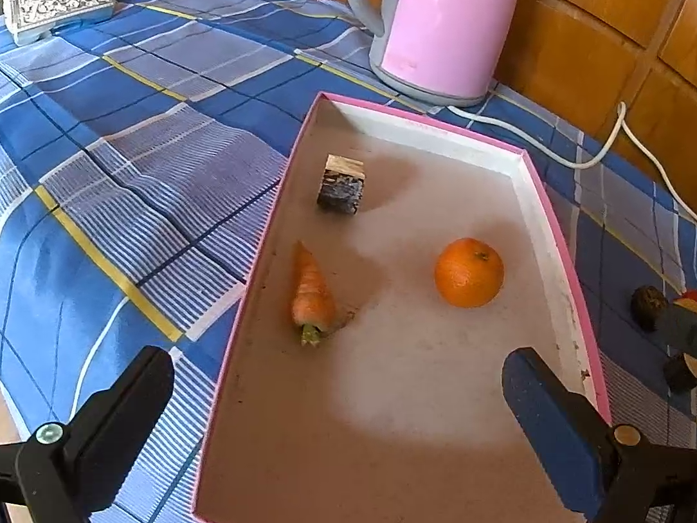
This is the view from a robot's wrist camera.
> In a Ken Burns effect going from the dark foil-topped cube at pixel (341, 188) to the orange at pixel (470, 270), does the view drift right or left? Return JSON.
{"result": "right"}
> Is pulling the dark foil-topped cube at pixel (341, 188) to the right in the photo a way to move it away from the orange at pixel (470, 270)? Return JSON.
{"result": "no"}
